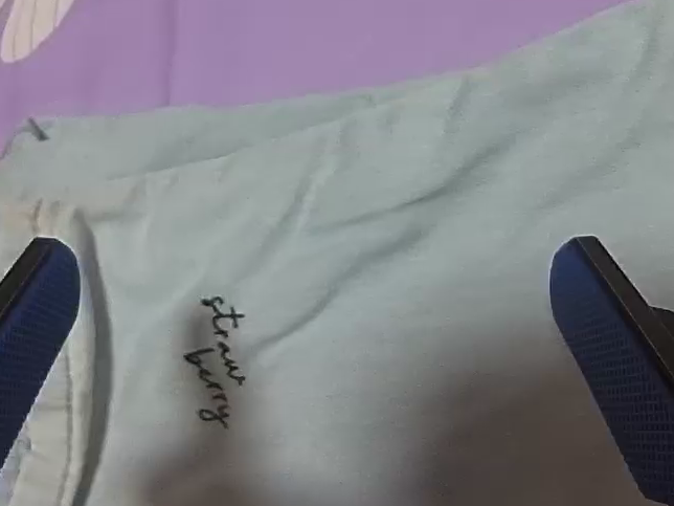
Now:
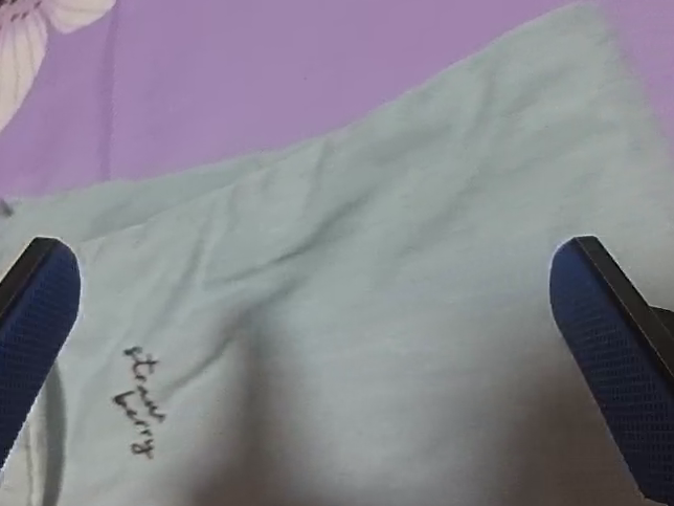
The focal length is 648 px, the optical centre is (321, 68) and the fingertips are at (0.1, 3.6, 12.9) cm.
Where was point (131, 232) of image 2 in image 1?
[209, 165]
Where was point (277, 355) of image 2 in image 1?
[389, 313]
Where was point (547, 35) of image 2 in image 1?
out of view
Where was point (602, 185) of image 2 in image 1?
out of view
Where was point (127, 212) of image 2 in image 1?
[196, 146]
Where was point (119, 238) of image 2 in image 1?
[194, 171]
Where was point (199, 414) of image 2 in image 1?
[286, 378]
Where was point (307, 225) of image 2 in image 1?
[440, 169]
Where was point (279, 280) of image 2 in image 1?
[401, 228]
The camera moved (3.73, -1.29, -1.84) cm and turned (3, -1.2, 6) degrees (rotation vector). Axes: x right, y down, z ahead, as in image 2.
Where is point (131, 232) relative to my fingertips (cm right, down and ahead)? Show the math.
Same point in image 1: (209, 165)
Lens distortion: too large to triangulate
Depth by eye: about 19.1 cm
Right of the camera: about -5.9 cm
Down from the camera: about 5.1 cm
From the fingertips = (right, down, depth) - fingertips = (-5.9, 5.1, 19.1) - (0.1, 3.6, 12.9) = (-6.0, 1.5, 6.2) cm
Would the fingertips close on that exact spot? no
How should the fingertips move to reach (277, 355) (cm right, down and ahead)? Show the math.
Same point in image 1: (389, 313)
Lens distortion: noticeable, but triangulation still works here
Corrected for the turn = (389, 313) rotated by (-3, 1.2, -6) degrees = (432, 344)
Parallax in x = 432 - 277 = 155 px
Pixels from centre = 432 - 321 = 111 px
Depth = (focal length * move right - pixels from centre * move ahead) / parallax = (648 * 3.73 - 111 * (-1.84)) / 155 = (2417.04 - (-204.24)) / 155 = 2621.28 / 155 = 16.9 cm
Right of the camera: about -1.2 cm
Down from the camera: about 8.1 cm
From the fingertips = (right, down, depth) - fingertips = (-1.2, 8.1, 16.9) - (0.1, 3.6, 12.9) = (-1.3, 4.5, 4.0) cm
Would the fingertips close on that exact spot? no
